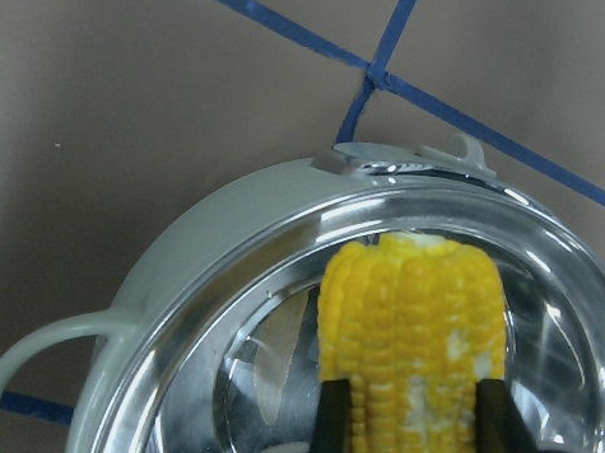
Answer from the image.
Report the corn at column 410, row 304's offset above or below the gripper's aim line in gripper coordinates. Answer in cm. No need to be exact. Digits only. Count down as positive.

-3

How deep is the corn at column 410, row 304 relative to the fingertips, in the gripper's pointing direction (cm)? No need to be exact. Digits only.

1

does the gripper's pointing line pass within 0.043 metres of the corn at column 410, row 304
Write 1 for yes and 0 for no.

1

